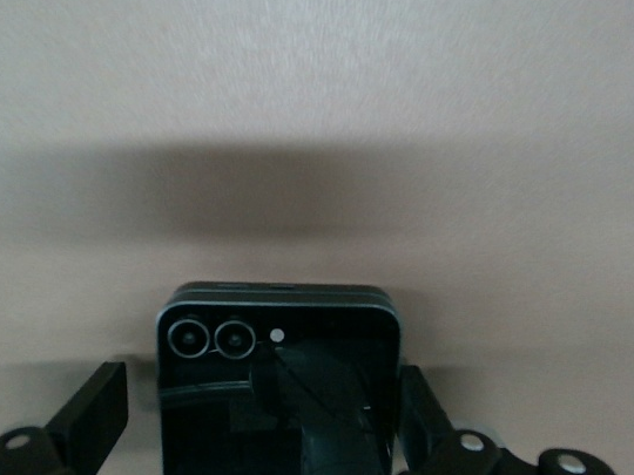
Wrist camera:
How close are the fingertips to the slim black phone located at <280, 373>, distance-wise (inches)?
About 1.3 in

